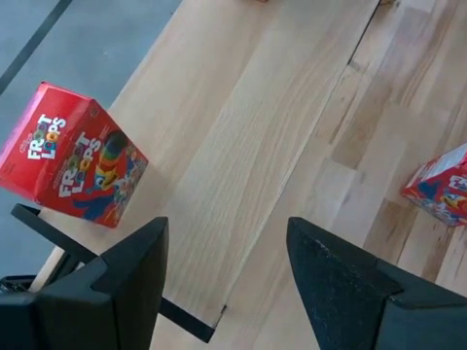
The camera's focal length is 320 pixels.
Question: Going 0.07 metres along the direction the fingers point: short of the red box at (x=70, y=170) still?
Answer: yes

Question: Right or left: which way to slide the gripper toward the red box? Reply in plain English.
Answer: Should be left.

